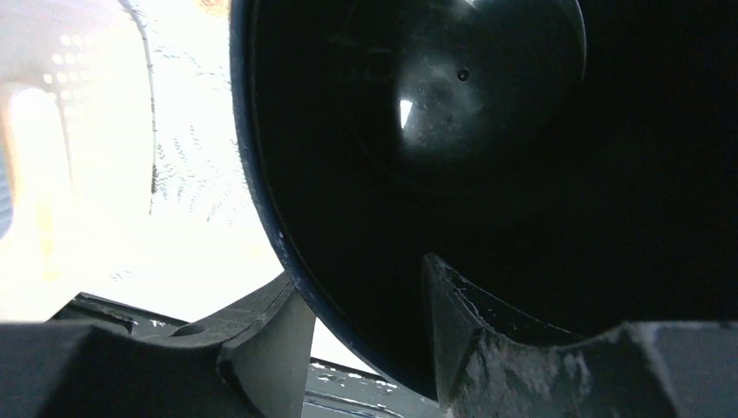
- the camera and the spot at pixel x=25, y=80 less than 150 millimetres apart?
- nope
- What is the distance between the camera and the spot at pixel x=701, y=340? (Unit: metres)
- 0.033 metres
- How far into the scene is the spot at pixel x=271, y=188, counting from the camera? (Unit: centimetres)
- 10.4 centimetres
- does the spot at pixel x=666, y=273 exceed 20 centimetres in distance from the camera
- nope
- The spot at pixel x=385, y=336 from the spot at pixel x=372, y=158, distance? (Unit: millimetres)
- 113 millimetres
